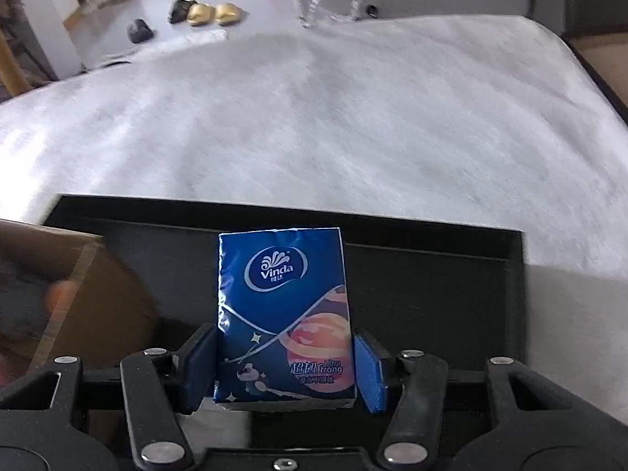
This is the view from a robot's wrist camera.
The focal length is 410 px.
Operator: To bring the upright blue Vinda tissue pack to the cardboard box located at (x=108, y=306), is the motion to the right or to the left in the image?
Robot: left
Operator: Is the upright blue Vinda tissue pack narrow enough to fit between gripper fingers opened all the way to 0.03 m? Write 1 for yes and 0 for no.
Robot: 0
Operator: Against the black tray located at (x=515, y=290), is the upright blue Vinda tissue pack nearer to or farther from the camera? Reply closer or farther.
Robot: closer
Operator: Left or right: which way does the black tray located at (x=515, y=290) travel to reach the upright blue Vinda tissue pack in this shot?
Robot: left
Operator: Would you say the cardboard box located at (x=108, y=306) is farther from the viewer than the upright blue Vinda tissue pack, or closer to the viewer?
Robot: farther
